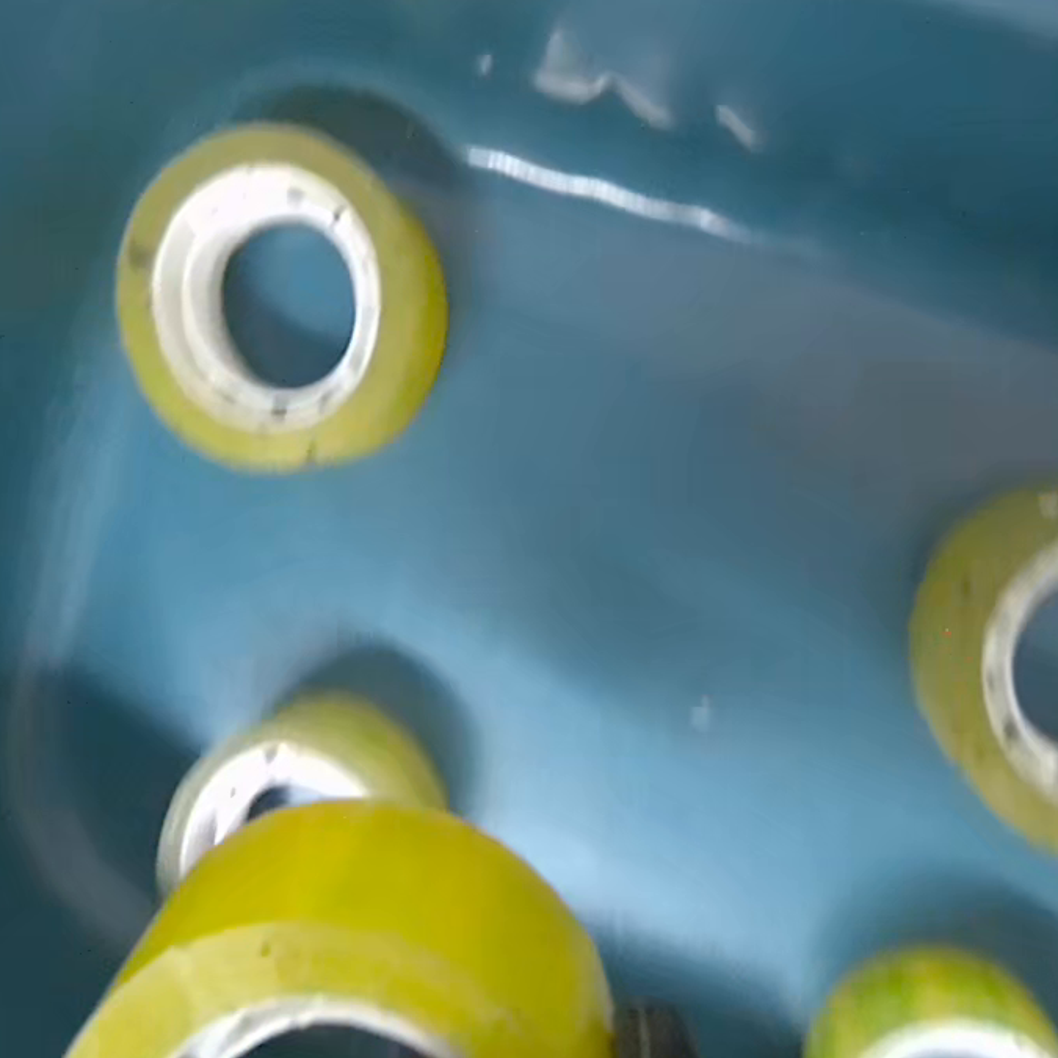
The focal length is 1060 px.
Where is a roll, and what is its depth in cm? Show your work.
Position in the image: (240, 184)
Opposite edges: (120, 324), (440, 269)
Size in the image = √((440 - 120)² + (324 - 269)²) = 325 px
Physical size ≈ 4.8 cm
Depth = focal length · physical size / size in the image = 1060 · 4.8 / 325 = 15.7 cm
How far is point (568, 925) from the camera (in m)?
0.09
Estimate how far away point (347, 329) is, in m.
0.17
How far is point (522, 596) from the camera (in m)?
0.17
